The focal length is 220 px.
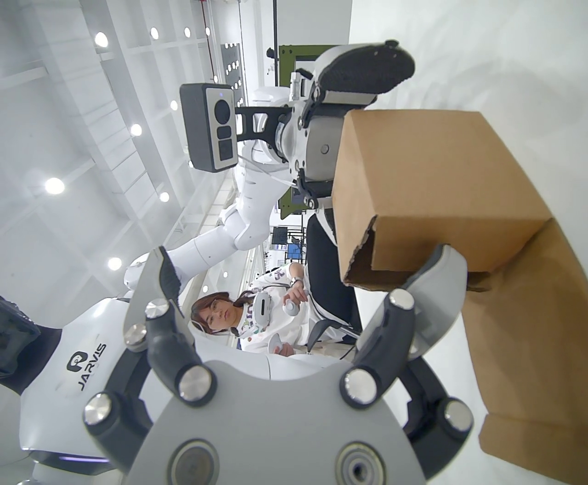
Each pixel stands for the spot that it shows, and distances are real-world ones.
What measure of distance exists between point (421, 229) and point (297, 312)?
90.7cm

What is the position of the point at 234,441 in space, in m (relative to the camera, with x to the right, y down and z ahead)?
(-0.013, 0.049, 0.047)

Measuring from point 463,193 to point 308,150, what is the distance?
0.424 feet

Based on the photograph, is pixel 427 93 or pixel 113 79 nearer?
pixel 427 93

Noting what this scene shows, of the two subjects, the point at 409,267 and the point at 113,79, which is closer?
the point at 409,267

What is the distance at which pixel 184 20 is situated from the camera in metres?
4.710

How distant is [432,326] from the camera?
0.070 m

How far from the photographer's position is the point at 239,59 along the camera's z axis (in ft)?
18.789

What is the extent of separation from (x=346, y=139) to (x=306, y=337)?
3.170 feet

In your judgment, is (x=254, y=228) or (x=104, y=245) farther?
(x=104, y=245)

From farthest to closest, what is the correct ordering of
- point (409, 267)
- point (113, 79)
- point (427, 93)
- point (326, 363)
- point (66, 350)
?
point (113, 79), point (326, 363), point (66, 350), point (427, 93), point (409, 267)

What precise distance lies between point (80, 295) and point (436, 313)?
5.419 m

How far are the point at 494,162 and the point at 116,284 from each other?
554.1cm

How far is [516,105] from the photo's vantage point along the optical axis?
9.7 cm

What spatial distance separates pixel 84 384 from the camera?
300mm

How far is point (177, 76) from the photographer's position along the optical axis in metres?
4.966

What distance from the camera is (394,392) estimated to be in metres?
0.238

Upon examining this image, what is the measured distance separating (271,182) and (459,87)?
29.2 cm

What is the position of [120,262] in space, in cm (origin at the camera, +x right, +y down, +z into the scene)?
(-346.4, 68.1, 427.7)

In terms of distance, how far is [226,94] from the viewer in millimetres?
169

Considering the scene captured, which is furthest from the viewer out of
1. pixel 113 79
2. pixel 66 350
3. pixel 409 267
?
pixel 113 79

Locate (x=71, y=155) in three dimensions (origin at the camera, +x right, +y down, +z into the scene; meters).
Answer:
(-3.874, -1.302, 3.582)

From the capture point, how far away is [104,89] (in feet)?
12.218
